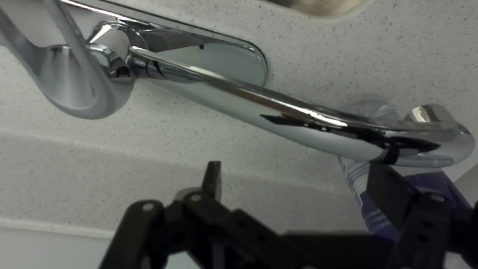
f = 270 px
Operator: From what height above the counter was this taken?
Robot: About 23.9 cm
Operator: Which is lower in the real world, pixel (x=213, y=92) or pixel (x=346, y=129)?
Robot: Pixel (x=213, y=92)
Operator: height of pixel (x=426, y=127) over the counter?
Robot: About 13.7 cm
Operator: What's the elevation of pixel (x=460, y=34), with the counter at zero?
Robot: About 0.0 cm
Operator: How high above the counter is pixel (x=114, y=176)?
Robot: About 3.5 cm
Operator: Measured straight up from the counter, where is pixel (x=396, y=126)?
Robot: About 13.5 cm
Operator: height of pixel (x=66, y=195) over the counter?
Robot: About 6.6 cm
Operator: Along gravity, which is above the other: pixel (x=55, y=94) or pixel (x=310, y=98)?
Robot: Pixel (x=55, y=94)
